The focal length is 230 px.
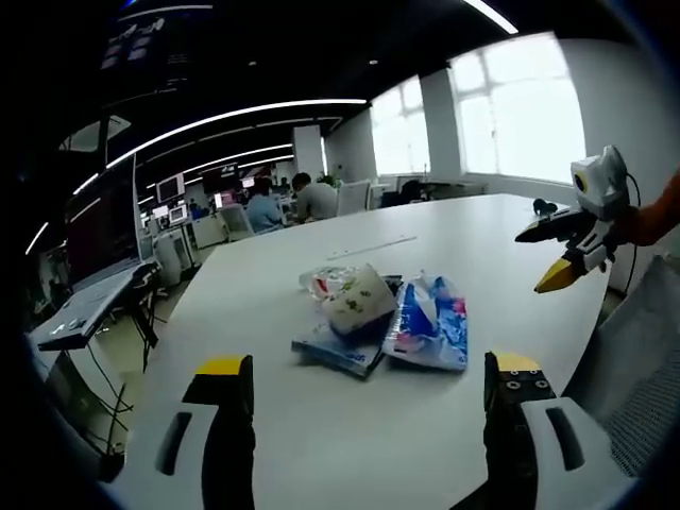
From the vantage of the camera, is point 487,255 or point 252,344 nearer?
point 252,344

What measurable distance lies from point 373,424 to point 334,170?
666.3cm

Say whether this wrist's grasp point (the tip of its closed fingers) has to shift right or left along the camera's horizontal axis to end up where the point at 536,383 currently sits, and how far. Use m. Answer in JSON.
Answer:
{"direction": "right", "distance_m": 0.076}

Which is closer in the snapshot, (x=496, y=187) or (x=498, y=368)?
(x=498, y=368)

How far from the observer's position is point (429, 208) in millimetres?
1164

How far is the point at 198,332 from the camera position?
332mm

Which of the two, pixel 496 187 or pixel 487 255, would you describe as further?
pixel 496 187

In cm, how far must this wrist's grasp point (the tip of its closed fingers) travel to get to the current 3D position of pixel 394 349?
12.2

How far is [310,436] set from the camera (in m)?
0.166

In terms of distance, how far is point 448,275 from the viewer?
0.443 meters

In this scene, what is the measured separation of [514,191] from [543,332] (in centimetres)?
252.5

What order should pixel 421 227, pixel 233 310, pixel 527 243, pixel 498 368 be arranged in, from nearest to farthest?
1. pixel 498 368
2. pixel 233 310
3. pixel 527 243
4. pixel 421 227

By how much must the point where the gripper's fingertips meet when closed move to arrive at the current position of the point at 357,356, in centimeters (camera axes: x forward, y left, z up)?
(13.3, 0.3, -6.4)

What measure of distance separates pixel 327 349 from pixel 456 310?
0.620 feet

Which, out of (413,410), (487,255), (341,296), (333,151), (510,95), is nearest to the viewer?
(413,410)

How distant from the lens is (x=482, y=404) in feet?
0.562

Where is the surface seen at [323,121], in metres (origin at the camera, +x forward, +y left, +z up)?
(5.353, 1.088, 3.928)

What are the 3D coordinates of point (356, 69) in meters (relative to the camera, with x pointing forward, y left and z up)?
(2.771, 0.101, 3.256)

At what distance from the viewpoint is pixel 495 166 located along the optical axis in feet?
7.305

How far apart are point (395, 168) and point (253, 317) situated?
4296 millimetres

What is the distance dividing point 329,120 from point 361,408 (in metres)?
6.662

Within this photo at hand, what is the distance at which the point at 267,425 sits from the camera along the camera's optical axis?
174 millimetres

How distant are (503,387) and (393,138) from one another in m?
4.559

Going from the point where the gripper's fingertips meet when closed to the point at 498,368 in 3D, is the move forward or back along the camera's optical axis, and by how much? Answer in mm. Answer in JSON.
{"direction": "back", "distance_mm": 43}

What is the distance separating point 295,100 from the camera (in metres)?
3.182

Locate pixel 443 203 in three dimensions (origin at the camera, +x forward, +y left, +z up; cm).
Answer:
(130.0, -50.3, 36.3)

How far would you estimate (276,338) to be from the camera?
1.035 ft
